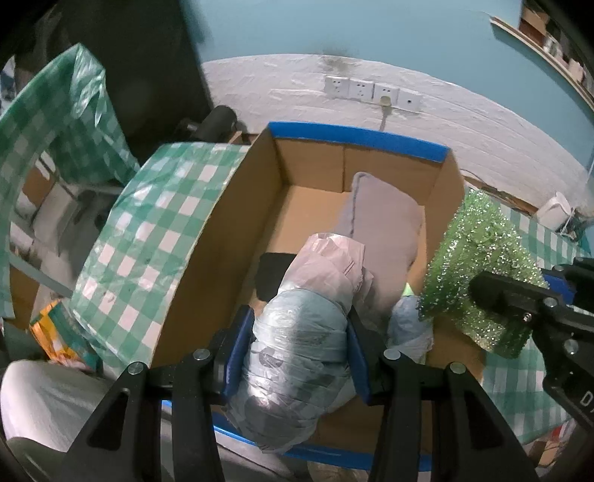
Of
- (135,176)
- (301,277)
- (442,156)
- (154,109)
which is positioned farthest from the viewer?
(154,109)

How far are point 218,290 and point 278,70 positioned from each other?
2.620 feet

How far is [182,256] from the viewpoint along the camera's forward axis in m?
0.306

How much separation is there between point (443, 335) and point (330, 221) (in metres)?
0.197

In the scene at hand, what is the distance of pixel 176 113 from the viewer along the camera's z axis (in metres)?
0.675

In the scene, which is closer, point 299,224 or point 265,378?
point 265,378

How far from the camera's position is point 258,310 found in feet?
0.817

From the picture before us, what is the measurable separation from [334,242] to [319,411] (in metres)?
0.088

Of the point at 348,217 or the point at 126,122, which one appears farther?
the point at 126,122

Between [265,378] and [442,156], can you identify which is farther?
[442,156]

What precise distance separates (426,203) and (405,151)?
92 mm

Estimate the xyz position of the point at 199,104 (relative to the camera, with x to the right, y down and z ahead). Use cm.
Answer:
(-39.7, -56.7, 76.8)

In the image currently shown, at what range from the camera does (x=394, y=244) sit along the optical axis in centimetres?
23.3

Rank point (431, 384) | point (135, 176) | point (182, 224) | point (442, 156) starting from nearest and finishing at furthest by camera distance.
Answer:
point (431, 384) < point (442, 156) < point (182, 224) < point (135, 176)

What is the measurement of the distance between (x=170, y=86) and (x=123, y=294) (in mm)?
723

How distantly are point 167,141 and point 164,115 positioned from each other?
10.3 centimetres

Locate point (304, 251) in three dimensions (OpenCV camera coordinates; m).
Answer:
(0.004, 0.006, 0.125)

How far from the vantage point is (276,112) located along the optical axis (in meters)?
0.828

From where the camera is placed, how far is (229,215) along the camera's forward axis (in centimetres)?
21.7

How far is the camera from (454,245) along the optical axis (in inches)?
3.63

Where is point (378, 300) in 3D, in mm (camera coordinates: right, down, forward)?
(75, 53, 196)

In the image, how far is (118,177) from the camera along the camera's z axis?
39.8 centimetres

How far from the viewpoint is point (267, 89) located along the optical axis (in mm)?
743
